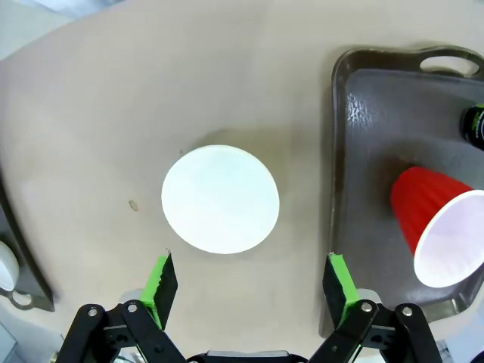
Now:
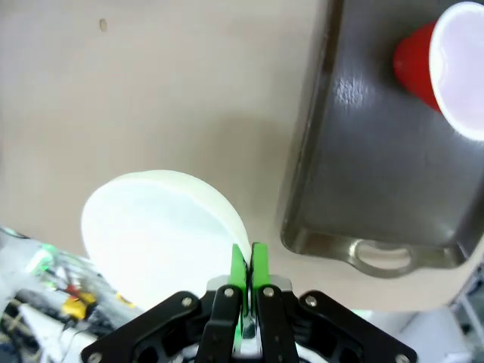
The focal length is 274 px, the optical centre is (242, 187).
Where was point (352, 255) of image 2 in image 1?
hidden
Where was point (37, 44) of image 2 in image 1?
[72, 215]
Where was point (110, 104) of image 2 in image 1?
hidden
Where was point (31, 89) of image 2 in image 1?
[80, 250]
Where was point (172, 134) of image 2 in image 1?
[221, 281]
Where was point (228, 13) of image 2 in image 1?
hidden
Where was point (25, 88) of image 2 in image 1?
[73, 249]
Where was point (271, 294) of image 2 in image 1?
on the gripper
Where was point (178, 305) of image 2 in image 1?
on the gripper
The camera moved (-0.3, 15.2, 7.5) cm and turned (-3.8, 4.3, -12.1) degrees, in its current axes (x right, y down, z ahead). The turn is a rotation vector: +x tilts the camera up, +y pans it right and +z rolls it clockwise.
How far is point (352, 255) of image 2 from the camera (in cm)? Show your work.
In image 1: hidden, so can't triangulate
Estimated depth ≈ 31.2 cm
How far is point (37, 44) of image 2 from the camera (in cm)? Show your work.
In image 1: (72, 215)
Lens distortion: too large to triangulate
Estimated depth ≈ 25.1 cm
